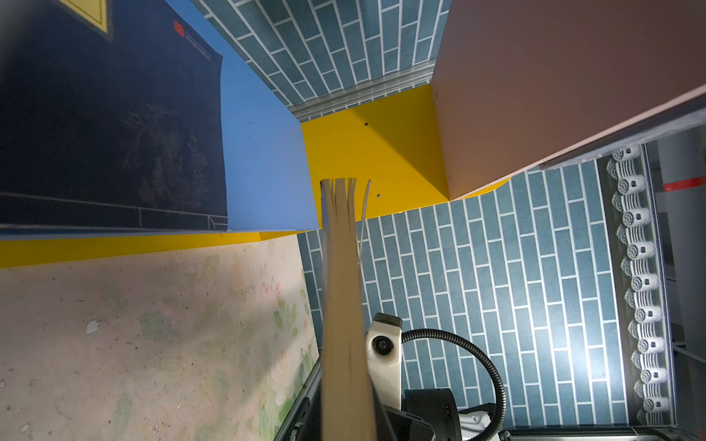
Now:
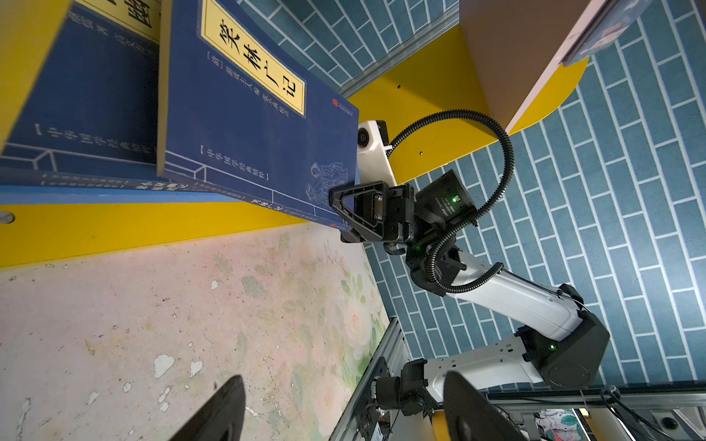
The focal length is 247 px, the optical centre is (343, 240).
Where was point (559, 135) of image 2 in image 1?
[490, 202]
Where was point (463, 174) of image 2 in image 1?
[409, 221]
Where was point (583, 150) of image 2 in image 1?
[506, 220]
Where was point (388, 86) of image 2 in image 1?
[355, 121]
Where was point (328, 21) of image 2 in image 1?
[303, 34]
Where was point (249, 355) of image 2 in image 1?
[131, 427]
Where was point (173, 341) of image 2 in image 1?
out of view
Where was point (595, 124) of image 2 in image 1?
[516, 201]
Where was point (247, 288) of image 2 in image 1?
[146, 329]
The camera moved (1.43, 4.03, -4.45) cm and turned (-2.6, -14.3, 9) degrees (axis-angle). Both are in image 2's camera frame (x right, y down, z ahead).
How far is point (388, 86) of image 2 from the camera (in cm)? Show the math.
Match in image 1: (355, 121)
Lens distortion: small, but non-square pixels can throw off triangulation
Estimated depth ≈ 49.0 cm
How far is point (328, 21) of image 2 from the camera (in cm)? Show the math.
Match in image 1: (303, 34)
Lens distortion: small, but non-square pixels can throw off triangulation
Estimated depth ≈ 55.3 cm
